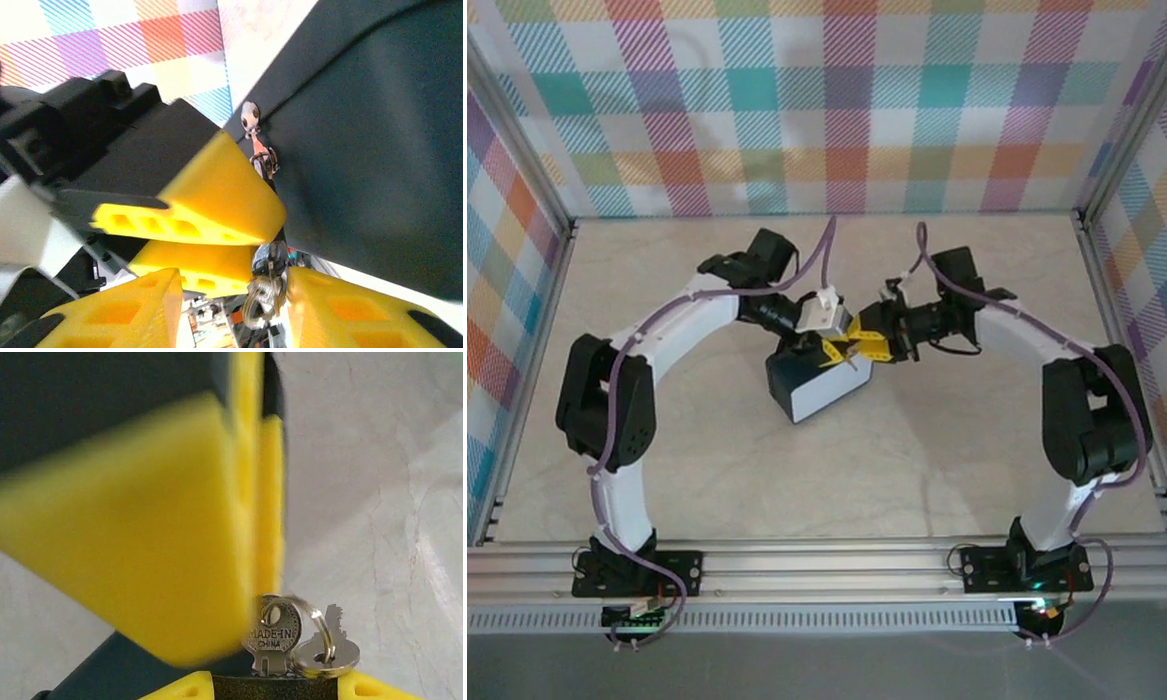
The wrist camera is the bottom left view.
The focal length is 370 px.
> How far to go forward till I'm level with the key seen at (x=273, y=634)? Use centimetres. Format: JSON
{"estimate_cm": 0.6}
